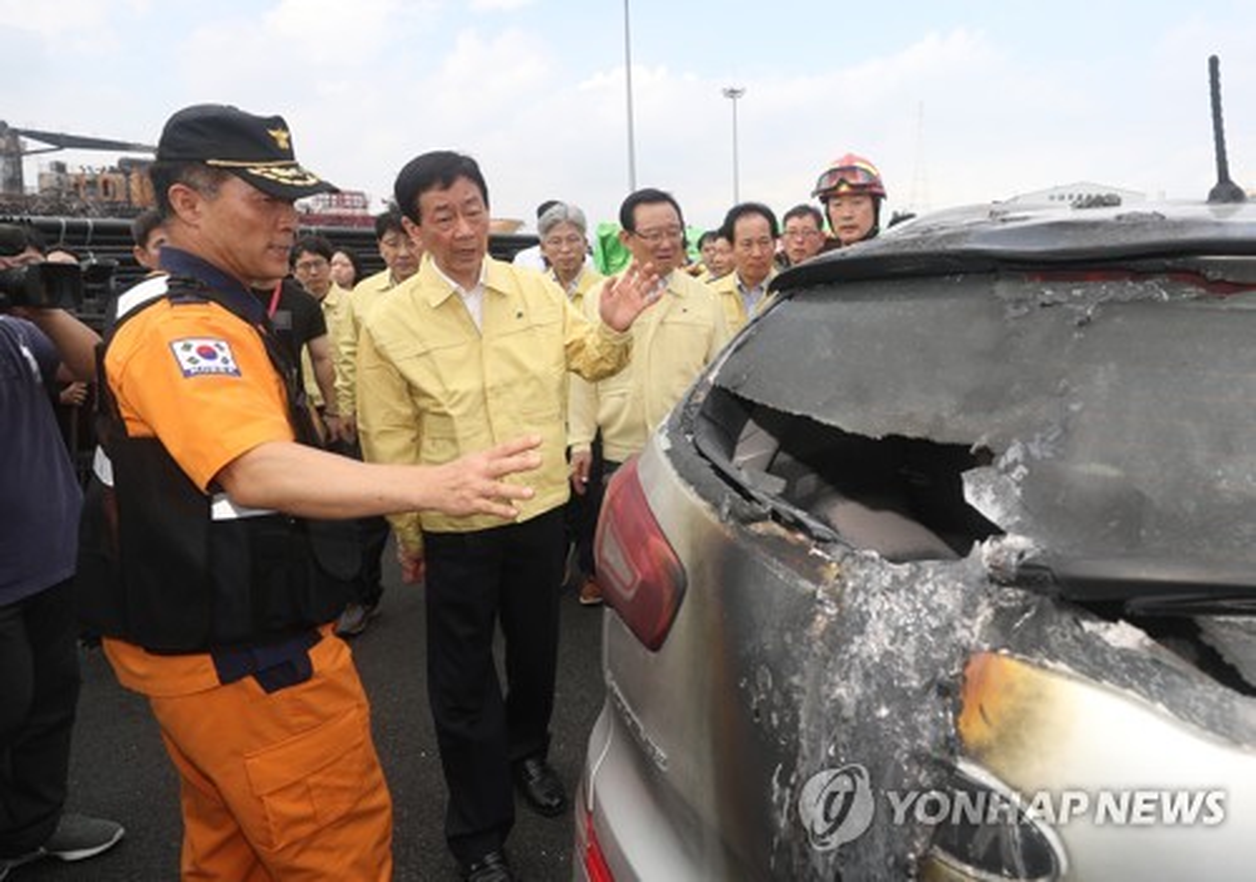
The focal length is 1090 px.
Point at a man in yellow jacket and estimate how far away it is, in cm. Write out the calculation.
Pixel: (654, 355)
Edge pixels: (584, 601), (674, 199)
Size in pixels = sqrt((674 - 584)^2 + (601 - 199)^2) = 412 px
True size: about 132.9 cm
Depth = focal length * true size / size in pixels = 1090 * 132.9 / 412 = 351.6 cm
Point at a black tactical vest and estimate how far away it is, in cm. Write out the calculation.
Pixel: (199, 549)
Edge pixels: (104, 343), (259, 644)
Size in pixels = sqrt((259 - 104)^2 + (644 - 343)^2) = 339 px
True size: about 55.8 cm
Depth = focal length * true size / size in pixels = 1090 * 55.8 / 339 = 179.4 cm
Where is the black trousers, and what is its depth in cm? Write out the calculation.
Pixel: (471, 667)
Edge pixels: (476, 858), (503, 526)
Size in pixels = sqrt((503 - 476)^2 + (858 - 526)^2) = 333 px
True size: about 76.1 cm
Depth = focal length * true size / size in pixels = 1090 * 76.1 / 333 = 249.1 cm
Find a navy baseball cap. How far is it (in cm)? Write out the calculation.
Pixel: (239, 149)
Edge pixels: (167, 121), (337, 189)
Size in pixels = sqrt((337 - 167)^2 + (189 - 121)^2) = 183 px
True size: about 31.1 cm
Depth = focal length * true size / size in pixels = 1090 * 31.1 / 183 = 185.2 cm
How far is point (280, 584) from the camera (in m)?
1.81
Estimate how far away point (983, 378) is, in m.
1.40
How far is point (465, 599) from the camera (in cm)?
247.5
